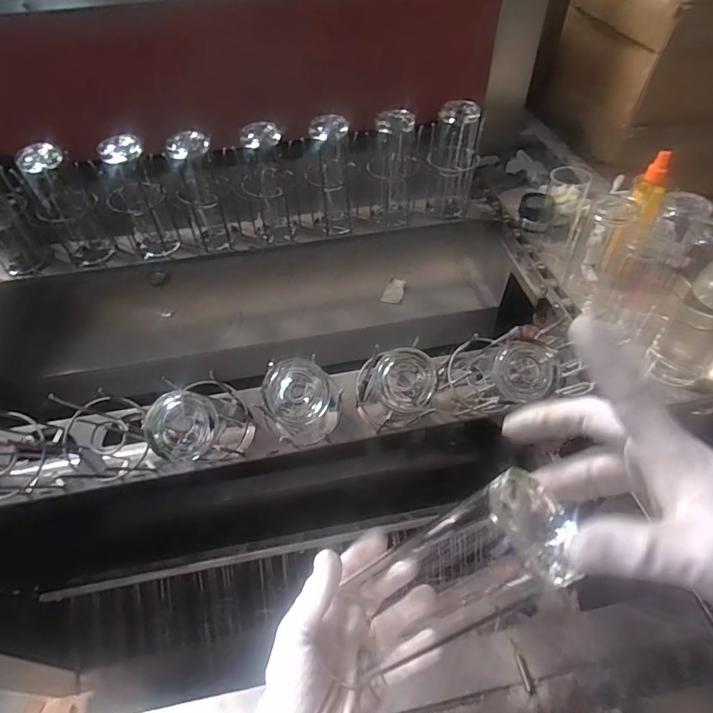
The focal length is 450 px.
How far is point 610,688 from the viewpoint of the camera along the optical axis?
56.9 centimetres

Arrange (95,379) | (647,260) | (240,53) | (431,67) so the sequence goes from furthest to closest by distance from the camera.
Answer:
(431,67) > (240,53) > (95,379) > (647,260)

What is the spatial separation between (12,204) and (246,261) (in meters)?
0.461

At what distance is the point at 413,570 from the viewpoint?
0.351 metres

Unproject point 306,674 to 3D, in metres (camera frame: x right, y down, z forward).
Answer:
(-0.033, 0.213, 0.299)

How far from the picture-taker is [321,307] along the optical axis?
1029mm

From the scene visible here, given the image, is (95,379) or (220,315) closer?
(95,379)

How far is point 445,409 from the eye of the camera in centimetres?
63.7

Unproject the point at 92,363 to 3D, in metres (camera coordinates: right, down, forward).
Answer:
(-0.527, 0.014, 0.895)

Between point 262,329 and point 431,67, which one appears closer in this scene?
point 262,329

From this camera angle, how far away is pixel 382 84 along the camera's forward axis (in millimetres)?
1136

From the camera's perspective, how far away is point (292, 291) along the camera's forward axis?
1.058 metres

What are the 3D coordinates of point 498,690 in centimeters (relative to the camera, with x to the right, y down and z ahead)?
(18.1, 42.5, 57.0)

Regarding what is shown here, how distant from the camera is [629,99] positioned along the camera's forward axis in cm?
95.5

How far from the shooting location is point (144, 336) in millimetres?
964

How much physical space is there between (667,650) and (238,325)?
2.853ft

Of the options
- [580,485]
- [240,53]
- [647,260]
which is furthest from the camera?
[240,53]

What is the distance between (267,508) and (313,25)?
1.134 metres

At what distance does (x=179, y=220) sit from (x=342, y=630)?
2.453ft

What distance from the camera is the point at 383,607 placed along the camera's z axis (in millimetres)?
370

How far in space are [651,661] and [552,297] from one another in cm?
53.8

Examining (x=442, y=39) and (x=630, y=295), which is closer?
(x=630, y=295)

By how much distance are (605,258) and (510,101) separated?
0.552 metres
